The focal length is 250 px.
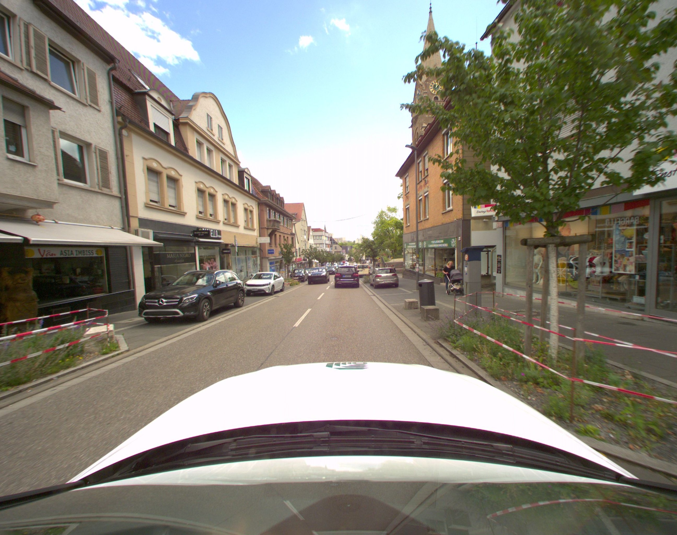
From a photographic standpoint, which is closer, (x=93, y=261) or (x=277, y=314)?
(x=277, y=314)

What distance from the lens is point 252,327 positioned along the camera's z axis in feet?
23.1

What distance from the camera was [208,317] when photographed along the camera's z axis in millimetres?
8357

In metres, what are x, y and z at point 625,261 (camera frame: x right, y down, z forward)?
(6.89, -0.12, 6.19)

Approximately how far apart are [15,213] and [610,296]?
1658 cm

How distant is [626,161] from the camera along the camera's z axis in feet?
8.59

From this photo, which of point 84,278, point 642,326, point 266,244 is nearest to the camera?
point 642,326

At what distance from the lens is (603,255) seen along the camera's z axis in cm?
721

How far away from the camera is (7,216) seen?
264 inches

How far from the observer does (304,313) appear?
8.90 meters

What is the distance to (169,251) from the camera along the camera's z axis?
14.1 meters

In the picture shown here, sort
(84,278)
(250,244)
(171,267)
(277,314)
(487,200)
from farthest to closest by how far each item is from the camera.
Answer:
(250,244), (171,267), (84,278), (277,314), (487,200)

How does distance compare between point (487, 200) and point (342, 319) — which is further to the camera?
point (342, 319)

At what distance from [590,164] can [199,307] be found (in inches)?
362

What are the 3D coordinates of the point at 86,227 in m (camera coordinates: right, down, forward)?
(-8.80, -1.30, 8.68)

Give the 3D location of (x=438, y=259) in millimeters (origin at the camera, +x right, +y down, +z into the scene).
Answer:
(7623, -497, 20206)

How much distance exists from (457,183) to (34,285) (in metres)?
10.9

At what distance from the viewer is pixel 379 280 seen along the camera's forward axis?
17.6m

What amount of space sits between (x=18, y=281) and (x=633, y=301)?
15256mm

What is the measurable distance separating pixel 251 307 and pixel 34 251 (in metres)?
6.69

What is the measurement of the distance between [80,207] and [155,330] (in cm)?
573

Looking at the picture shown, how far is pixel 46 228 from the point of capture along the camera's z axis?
7.17m

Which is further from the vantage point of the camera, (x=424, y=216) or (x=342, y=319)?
(x=424, y=216)
